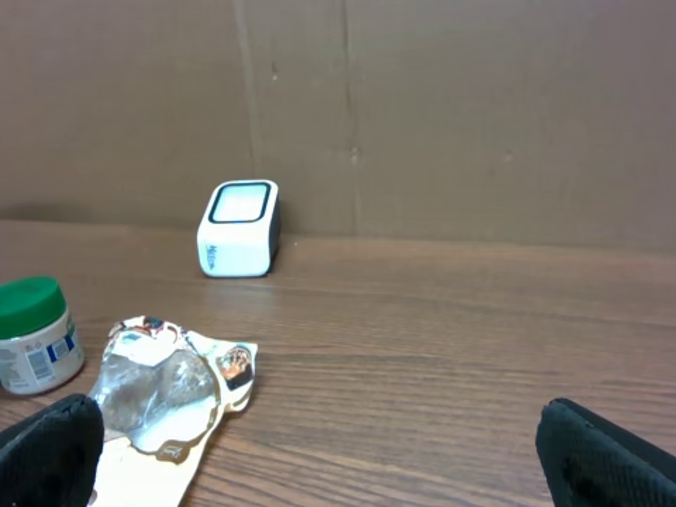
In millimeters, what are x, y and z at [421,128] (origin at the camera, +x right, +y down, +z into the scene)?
(106, -158, 582)

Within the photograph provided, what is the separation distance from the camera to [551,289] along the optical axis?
0.504 meters

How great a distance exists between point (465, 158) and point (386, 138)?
0.104 metres

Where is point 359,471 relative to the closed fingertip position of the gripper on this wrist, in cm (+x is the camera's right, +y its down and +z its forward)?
(1.8, 11.1, 21.1)

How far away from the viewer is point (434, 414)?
347 mm

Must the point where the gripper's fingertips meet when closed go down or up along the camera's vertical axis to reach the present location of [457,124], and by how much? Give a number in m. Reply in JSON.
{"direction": "up", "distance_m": 0.194}

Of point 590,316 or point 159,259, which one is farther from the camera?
point 159,259

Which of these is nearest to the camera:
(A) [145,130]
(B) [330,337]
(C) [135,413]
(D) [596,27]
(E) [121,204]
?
(C) [135,413]

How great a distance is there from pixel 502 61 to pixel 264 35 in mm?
295

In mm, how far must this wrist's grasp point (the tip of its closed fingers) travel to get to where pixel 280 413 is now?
279

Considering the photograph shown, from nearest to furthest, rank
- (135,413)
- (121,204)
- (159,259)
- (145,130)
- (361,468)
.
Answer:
(361,468)
(135,413)
(159,259)
(145,130)
(121,204)

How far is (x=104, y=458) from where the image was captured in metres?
0.298

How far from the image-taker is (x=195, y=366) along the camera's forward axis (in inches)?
14.28

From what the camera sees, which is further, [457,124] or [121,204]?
[121,204]

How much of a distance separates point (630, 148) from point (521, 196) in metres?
0.126

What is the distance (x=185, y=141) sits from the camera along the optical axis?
683 mm

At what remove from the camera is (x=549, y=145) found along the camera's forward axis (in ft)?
1.811

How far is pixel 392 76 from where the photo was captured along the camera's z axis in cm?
56.4

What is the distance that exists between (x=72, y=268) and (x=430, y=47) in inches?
21.77

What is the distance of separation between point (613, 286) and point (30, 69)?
0.880m

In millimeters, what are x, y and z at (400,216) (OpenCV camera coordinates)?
(87, -52, 642)

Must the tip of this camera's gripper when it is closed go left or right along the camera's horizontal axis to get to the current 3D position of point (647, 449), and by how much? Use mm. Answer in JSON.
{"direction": "right", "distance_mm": 51}

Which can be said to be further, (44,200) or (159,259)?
(44,200)

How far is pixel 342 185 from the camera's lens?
0.644 metres

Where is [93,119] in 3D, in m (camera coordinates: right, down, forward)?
(-0.391, -0.215, 0.712)

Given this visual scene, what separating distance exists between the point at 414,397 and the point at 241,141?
0.449m

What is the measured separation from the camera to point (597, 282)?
514 mm
